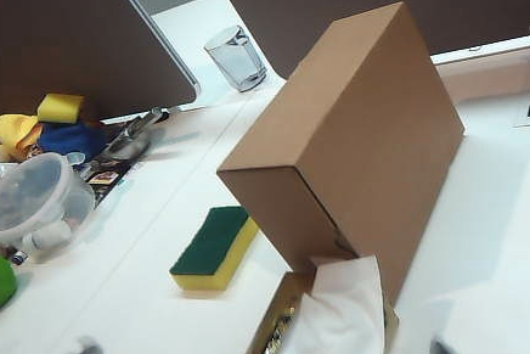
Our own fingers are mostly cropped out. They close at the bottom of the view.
- By how much, and which way, is the cardboard box seen at <339, 169> off to the side of the gripper, in inches?
- 0.7 inches to the right
- Please report the distance between the lens and the cardboard box seen at <339, 169>. In inches, please.
- around 17.2 inches
